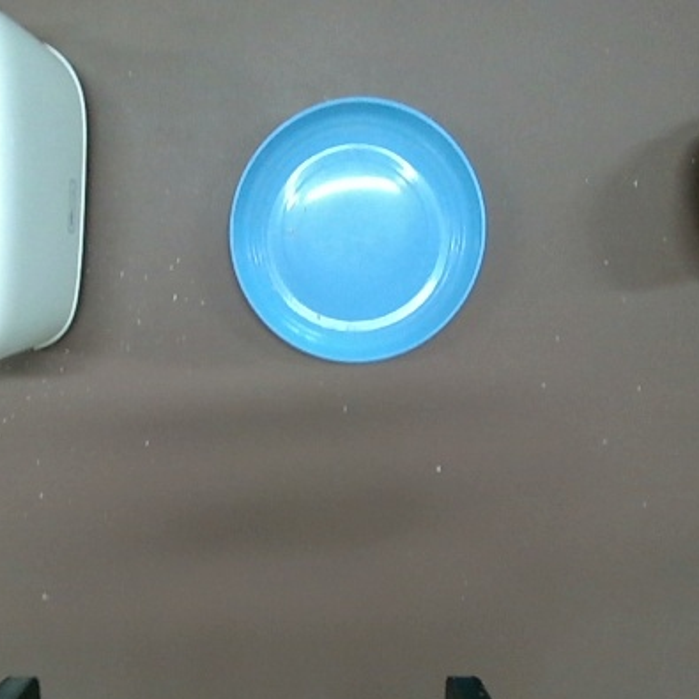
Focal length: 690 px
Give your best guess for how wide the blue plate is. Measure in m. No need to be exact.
about 0.20m
